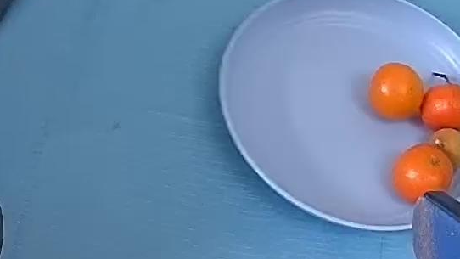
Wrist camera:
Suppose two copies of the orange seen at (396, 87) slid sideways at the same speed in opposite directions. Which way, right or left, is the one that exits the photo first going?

right

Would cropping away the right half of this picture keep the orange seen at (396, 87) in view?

no

